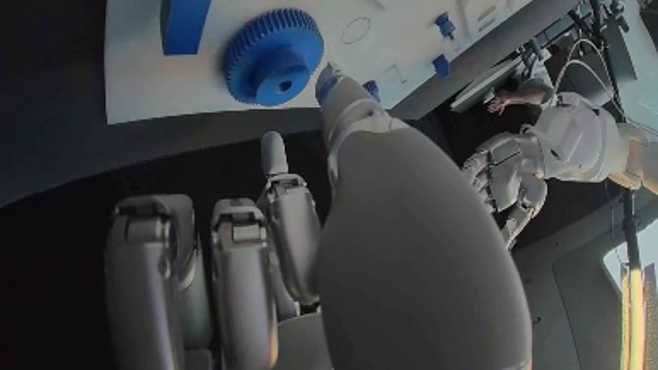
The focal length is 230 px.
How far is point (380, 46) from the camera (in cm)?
19.6
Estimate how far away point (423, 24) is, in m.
0.193
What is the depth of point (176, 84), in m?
0.108
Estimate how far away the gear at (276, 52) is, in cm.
11.8
